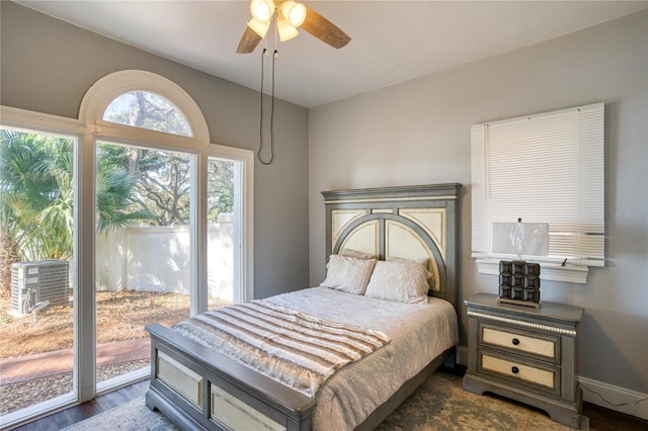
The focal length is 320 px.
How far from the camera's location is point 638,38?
2.33 m

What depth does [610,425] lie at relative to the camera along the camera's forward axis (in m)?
2.22

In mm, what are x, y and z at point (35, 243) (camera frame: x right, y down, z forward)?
(-2196, 212, 2441)

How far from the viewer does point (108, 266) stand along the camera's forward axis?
275 centimetres

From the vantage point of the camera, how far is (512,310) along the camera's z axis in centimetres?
244

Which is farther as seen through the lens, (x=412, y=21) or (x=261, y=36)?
(x=412, y=21)

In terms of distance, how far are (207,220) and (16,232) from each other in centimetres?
142

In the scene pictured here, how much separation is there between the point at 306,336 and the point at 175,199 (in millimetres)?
1992

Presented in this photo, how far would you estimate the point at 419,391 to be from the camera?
8.71ft

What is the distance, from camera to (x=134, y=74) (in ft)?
9.14

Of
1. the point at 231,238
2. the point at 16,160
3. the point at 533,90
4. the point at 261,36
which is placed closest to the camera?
the point at 261,36

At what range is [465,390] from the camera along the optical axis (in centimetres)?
265

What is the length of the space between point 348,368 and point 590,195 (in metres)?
2.28

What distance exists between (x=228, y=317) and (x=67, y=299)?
1.32m

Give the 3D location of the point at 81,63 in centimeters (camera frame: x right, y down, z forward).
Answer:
(-191, -120, 252)

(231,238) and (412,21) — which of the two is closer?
(412,21)

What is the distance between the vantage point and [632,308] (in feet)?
7.73

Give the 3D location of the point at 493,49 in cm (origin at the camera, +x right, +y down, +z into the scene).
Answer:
(150, -148, 284)

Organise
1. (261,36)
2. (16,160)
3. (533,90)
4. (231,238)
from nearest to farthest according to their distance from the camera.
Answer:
(261,36)
(16,160)
(533,90)
(231,238)

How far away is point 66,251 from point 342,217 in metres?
2.71

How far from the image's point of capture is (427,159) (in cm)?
337

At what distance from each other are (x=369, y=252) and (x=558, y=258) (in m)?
1.77

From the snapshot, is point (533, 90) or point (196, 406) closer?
point (196, 406)
